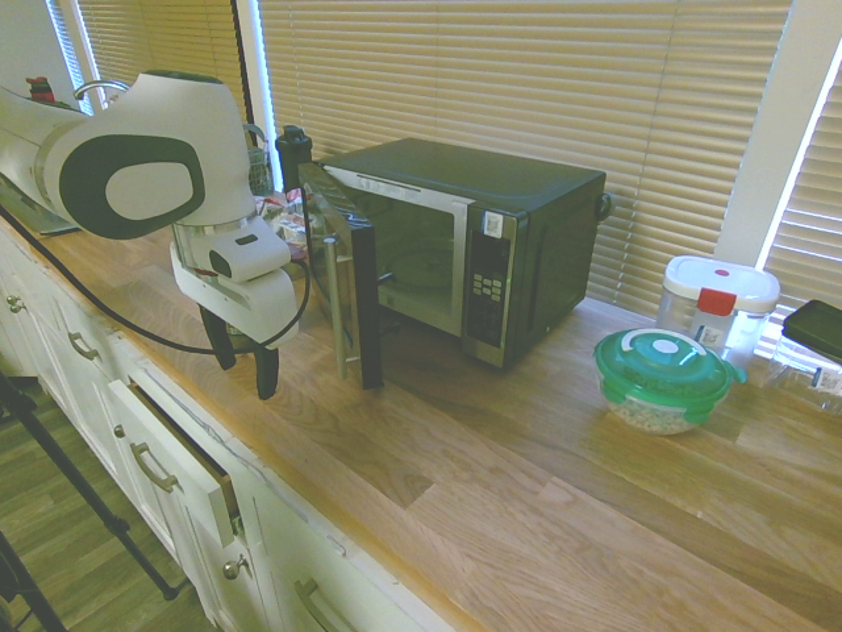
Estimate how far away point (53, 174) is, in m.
0.405
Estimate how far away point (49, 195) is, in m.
0.422
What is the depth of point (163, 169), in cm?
42.9
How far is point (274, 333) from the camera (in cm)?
52.3
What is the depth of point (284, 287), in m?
0.521
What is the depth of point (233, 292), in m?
0.544
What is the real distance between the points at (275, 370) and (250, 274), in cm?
14.9
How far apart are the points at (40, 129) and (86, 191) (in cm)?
9.2
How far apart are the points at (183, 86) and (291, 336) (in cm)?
24.4
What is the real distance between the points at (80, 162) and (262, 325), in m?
0.199
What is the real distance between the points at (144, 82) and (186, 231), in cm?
13.1
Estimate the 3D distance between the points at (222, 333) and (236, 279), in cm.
17.7
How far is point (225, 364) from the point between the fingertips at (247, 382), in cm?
4.2
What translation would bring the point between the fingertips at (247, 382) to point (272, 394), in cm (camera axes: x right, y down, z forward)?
3.8, 1.0, -2.7
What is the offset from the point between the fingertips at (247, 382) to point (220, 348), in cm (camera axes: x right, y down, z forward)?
-3.4, -4.2, 0.0
